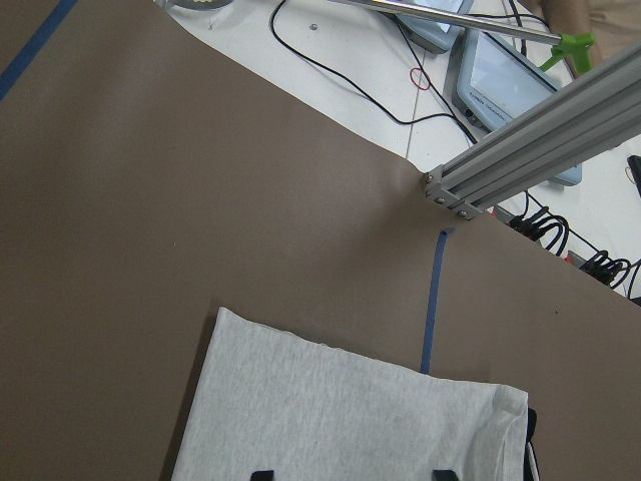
Which would the camera see as farther away: the point at <403, 86> or the point at <572, 440>?
a. the point at <403, 86> b. the point at <572, 440>
Answer:
a.
